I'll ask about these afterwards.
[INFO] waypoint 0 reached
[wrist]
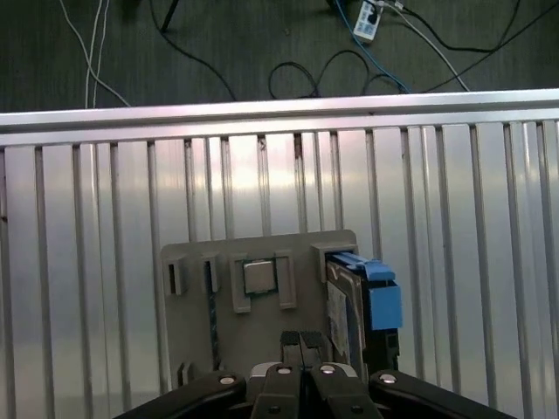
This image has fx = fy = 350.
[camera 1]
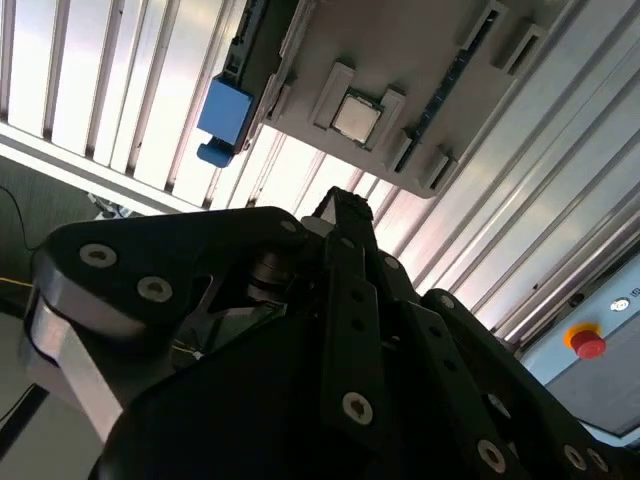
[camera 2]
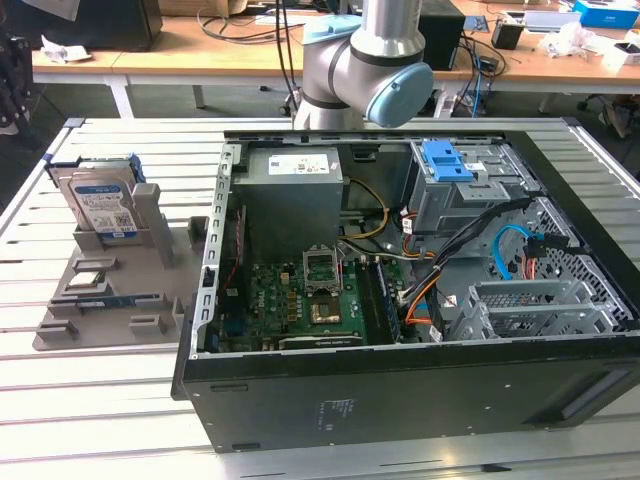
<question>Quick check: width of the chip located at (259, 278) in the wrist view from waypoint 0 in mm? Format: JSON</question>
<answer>{"estimate_mm": 32}</answer>
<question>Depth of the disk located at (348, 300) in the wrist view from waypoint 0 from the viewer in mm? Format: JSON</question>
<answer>{"estimate_mm": 252}</answer>
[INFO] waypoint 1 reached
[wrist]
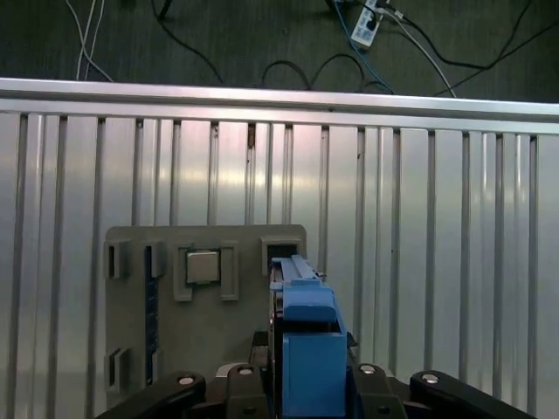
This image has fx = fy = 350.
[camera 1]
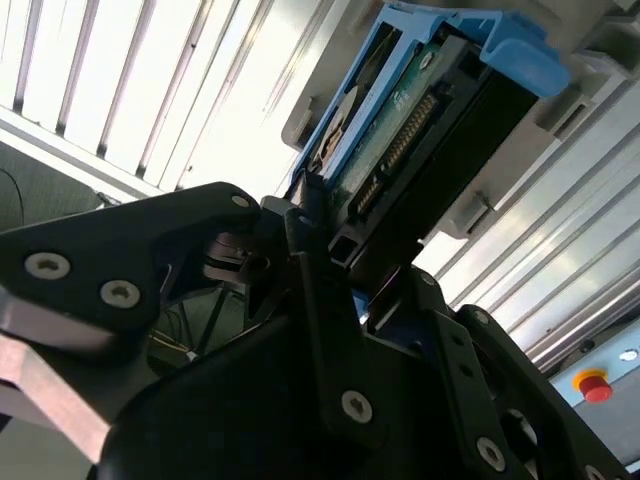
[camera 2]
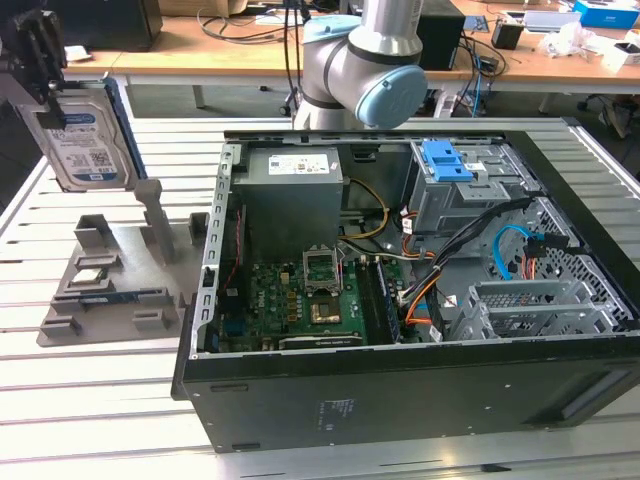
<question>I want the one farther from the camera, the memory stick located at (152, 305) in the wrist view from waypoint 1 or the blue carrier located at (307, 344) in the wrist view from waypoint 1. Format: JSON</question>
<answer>{"estimate": "memory stick"}</answer>
